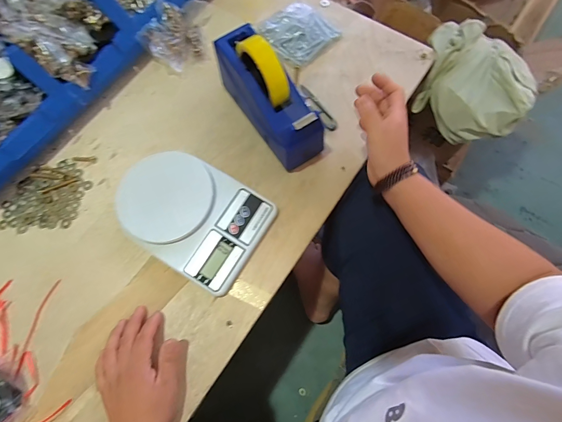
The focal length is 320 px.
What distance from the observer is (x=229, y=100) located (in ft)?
1.783

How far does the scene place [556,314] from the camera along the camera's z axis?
223mm

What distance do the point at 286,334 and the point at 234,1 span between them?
73.6 centimetres

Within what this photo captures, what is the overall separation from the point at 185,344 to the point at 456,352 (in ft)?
1.160

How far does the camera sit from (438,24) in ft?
1.916

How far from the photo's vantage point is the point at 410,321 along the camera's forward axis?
1.489ft

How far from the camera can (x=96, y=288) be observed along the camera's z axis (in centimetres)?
45.9

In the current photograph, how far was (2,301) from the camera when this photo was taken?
45.5 cm

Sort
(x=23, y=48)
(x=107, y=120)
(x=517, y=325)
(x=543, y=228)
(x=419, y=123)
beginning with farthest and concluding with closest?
(x=543, y=228) → (x=419, y=123) → (x=107, y=120) → (x=23, y=48) → (x=517, y=325)

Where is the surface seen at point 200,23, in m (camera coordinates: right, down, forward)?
(-0.148, -0.344, 0.589)

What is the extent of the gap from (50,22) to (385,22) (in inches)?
22.22

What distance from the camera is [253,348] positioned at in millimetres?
798

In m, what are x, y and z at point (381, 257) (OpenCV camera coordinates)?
(0.149, 0.069, 0.475)

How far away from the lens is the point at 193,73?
0.567 meters

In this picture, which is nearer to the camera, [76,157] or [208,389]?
[208,389]

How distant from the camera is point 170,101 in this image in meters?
0.555

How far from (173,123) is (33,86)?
20.2 cm

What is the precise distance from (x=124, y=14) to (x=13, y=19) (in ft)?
0.492

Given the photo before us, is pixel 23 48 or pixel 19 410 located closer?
pixel 19 410

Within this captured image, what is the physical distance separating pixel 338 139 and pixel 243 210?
193 millimetres

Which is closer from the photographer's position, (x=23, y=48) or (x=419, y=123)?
(x=23, y=48)

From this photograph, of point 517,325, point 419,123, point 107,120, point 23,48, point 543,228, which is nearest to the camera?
point 517,325

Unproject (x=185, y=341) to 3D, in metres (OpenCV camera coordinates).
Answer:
(-0.124, 0.170, 0.417)
